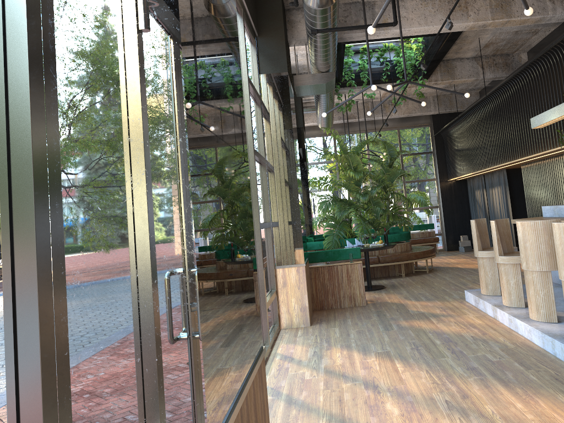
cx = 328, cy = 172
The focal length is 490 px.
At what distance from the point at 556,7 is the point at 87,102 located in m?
7.50

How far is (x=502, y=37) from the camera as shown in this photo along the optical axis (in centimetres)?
941

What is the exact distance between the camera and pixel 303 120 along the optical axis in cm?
1093

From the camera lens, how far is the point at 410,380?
3.86m

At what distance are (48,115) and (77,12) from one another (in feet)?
0.97

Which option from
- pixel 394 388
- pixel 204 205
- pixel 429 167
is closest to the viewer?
pixel 204 205

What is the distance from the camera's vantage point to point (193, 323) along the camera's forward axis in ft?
4.20

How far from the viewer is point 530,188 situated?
991 centimetres

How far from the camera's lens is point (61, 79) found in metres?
1.34

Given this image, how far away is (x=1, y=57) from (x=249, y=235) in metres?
1.20

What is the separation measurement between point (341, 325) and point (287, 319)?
0.69m

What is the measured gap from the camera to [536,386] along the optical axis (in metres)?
3.50

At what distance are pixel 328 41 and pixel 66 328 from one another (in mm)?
5309

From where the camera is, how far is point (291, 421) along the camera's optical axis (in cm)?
331

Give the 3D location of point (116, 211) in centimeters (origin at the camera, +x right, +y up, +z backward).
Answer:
(-57, -11, -130)

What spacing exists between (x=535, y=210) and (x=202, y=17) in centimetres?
938

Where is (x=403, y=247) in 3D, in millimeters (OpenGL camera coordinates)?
(1574, -1568, -10199)

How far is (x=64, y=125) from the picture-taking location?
4.35 feet

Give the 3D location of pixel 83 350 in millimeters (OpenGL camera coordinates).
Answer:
(-636, -464, -1272)

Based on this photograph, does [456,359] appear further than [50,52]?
Yes

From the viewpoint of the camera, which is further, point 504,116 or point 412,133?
point 412,133

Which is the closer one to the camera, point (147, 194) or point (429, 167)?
point (147, 194)

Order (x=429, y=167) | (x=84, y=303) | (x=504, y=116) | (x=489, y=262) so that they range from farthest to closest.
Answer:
(x=429, y=167)
(x=504, y=116)
(x=489, y=262)
(x=84, y=303)
